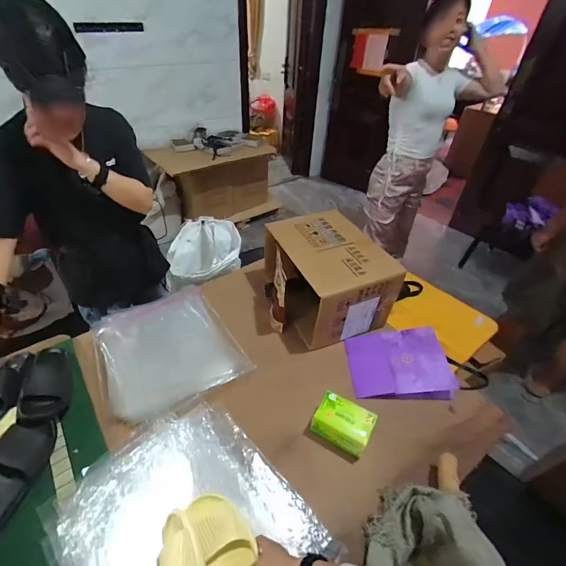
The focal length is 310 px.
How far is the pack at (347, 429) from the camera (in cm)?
76.5
